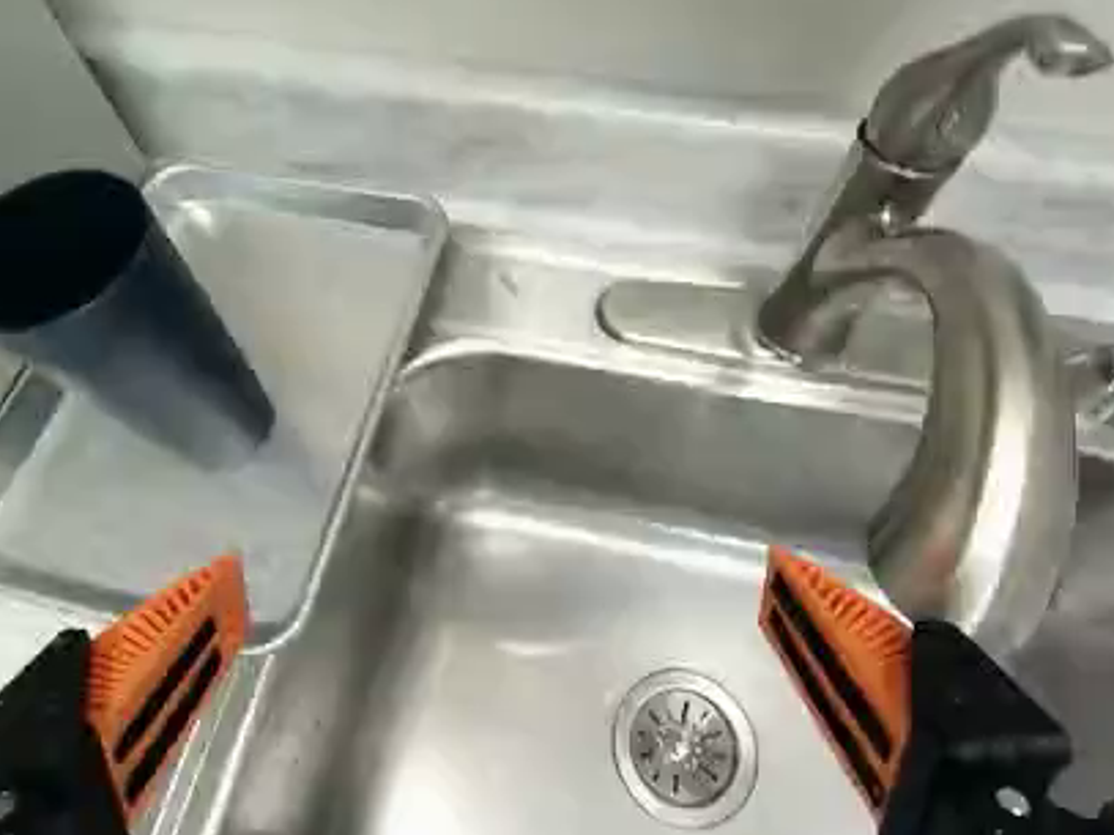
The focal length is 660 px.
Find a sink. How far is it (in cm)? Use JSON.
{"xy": [474, 833], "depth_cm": 49.4}
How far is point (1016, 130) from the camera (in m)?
0.389
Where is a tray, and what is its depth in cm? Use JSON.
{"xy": [316, 283], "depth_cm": 46.8}
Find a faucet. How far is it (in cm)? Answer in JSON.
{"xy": [994, 461], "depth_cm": 18.5}
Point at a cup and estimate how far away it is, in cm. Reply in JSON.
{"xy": [176, 349], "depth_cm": 30.5}
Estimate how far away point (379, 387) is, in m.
0.412
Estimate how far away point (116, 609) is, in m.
0.363
